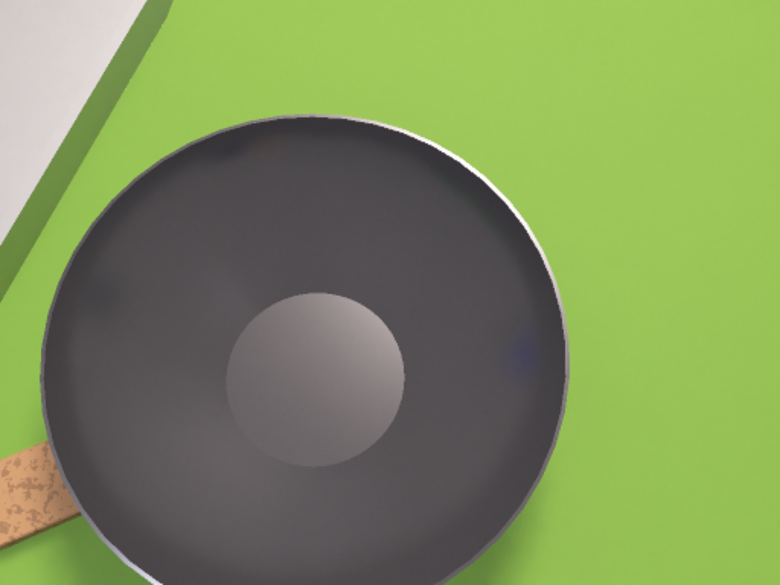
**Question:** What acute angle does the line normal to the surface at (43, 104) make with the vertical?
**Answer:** 0°

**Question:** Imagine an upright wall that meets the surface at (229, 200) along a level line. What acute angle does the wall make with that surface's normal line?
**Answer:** 39°

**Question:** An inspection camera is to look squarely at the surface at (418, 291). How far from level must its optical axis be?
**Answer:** 59°

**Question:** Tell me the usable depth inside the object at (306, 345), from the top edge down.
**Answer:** 2in

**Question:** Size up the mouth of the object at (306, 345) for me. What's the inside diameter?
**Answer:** 8in

